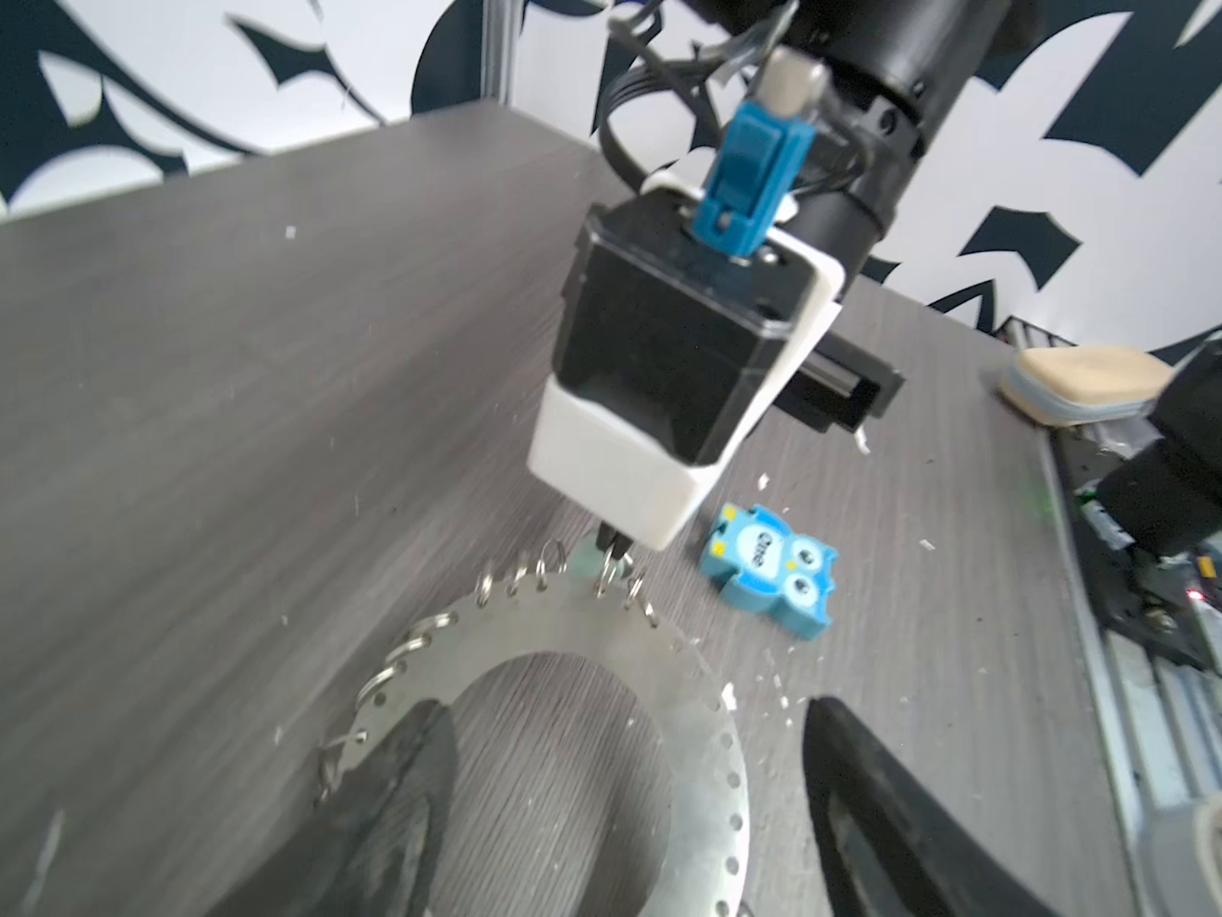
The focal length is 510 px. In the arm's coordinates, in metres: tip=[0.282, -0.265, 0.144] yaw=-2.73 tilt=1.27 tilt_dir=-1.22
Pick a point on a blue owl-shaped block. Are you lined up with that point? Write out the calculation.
Blue owl-shaped block: at (765, 565)
Spot straight below the gripper: (543, 868)
Error right in the picture ≈ 0.103 m
Error up in the picture ≈ 0.120 m
Picture right, in the arm's axes = (cos(yaw), sin(yaw)) = (cos(-2.73), sin(-2.73)) = (-0.916, -0.400)
Picture up, in the arm's axes = (-sin(yaw), cos(yaw)) = (0.400, -0.916)
Move = error right × picture right + error up × picture up = 0.103 × (-0.916, -0.400) + 0.120 × (0.400, -0.916) = (-0.046, -0.151) m
Target = tip + move = (0.282, -0.265) + (-0.046, -0.151) = (0.236, -0.416) m
Distance to move = √((-0.046)² + (-0.151)²) = 0.158 m
Lined up (within 0.02 m)? 0.158 ≥ 0.02, so no
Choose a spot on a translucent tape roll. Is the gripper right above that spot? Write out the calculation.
Translucent tape roll: at (1182, 835)
Spot straight below the gripper: (543, 868)
Error right in the picture ≈ 0.286 m
Error up in the picture ≈ 0.016 m
Picture right, in the arm's axes = (cos(yaw), sin(yaw)) = (cos(-2.73), sin(-2.73)) = (-0.916, -0.400)
Picture up, in the arm's axes = (-sin(yaw), cos(yaw)) = (0.400, -0.916)
Move = error right × picture right + error up × picture up = 0.286 × (-0.916, -0.400) + 0.016 × (0.400, -0.916) = (-0.256, -0.129) m
Target = tip + move = (0.282, -0.265) + (-0.256, -0.129) = (0.026, -0.394) m
Distance to move = √((-0.256)² + (-0.129)²) = 0.287 m
Lined up (within 0.02 m)? 0.287 ≥ 0.02, so no
